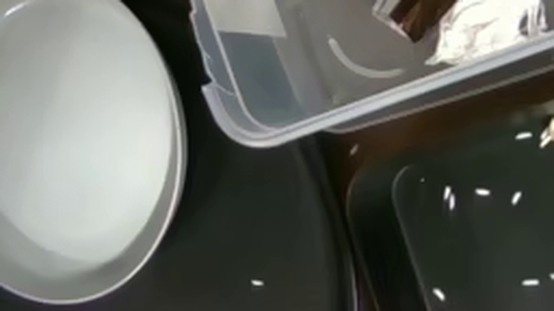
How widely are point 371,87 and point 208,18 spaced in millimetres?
98

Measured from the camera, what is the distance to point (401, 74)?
1.056 feet

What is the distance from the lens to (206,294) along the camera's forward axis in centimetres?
38.0

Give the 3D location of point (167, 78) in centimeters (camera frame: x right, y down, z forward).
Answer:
(-5.5, -3.9, 35.5)

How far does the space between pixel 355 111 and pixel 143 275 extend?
207 millimetres

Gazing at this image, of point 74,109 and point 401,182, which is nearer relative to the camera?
point 401,182

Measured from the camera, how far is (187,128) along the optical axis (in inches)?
14.81

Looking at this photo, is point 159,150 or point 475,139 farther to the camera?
point 159,150

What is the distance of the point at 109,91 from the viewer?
393mm

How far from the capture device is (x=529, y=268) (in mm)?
311

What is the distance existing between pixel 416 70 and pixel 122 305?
0.706 ft

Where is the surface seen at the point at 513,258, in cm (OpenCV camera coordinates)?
(10.6, 4.6, 31.3)

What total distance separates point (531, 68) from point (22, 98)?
28.7 cm

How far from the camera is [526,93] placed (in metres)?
0.307

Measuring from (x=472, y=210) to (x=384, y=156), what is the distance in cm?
4.8

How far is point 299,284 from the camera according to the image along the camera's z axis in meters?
0.357

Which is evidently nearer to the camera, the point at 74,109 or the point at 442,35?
the point at 442,35

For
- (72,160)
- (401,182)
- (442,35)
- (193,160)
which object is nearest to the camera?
(442,35)

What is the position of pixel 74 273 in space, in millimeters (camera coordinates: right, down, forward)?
(-118, 69, 410)

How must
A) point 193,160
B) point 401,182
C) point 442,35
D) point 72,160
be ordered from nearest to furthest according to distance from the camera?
point 442,35 → point 401,182 → point 193,160 → point 72,160

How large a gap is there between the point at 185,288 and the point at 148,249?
0.100ft

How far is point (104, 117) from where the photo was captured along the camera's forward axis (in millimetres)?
397

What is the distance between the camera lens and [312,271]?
35.3 centimetres
